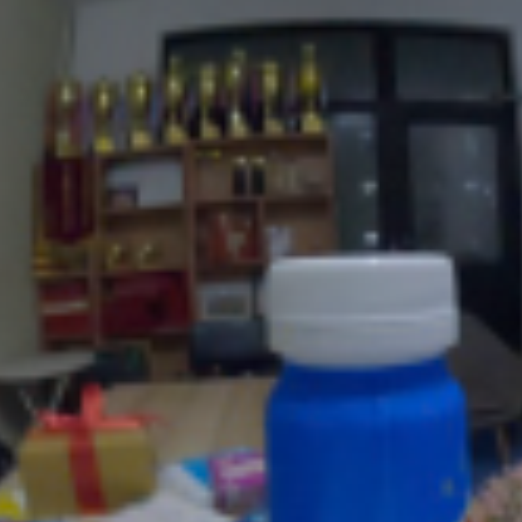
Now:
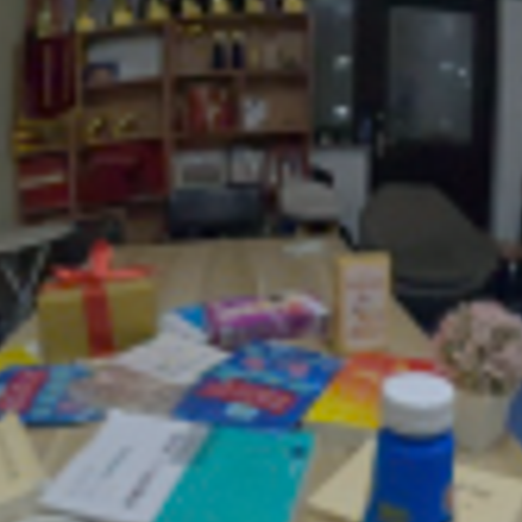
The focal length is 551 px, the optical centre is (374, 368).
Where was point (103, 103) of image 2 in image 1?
[124, 230]
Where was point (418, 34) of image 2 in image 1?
[440, 152]
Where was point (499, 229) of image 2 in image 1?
out of view
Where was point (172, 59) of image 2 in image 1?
[193, 185]
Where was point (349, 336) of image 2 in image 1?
hidden
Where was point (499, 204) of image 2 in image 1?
out of view
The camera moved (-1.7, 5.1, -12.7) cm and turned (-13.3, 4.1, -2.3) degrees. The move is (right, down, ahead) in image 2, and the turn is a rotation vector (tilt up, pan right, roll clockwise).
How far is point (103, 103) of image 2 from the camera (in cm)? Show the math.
Match in image 1: (124, 230)
Lens distortion: too large to triangulate
Depth by eye ≈ 270.7 cm
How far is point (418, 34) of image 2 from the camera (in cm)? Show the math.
Match in image 1: (440, 152)
Lens distortion: too large to triangulate
Depth by eye ≈ 308.1 cm
